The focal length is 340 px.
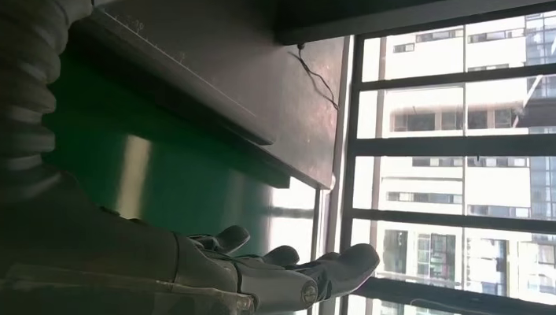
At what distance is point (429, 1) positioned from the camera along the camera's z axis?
336mm

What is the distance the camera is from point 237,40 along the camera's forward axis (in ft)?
1.12

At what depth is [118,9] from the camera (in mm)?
224

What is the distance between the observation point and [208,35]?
30.3 cm

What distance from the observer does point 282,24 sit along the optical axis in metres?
0.41

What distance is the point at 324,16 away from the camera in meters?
0.39

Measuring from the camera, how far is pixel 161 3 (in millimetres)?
253
